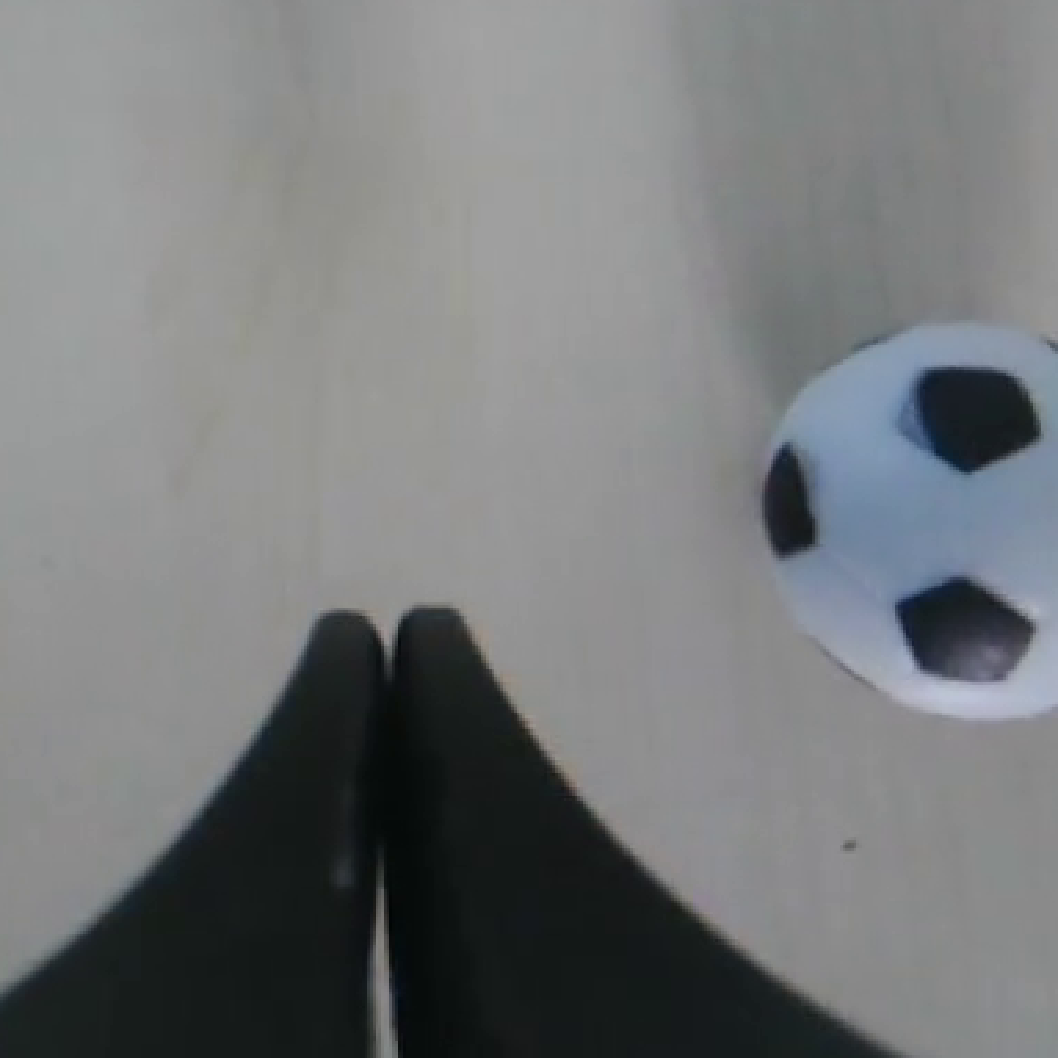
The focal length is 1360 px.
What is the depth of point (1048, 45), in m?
0.142
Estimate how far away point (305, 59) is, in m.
0.139
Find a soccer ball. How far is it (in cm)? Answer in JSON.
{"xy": [973, 523], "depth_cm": 11.0}
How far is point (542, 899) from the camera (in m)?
0.074
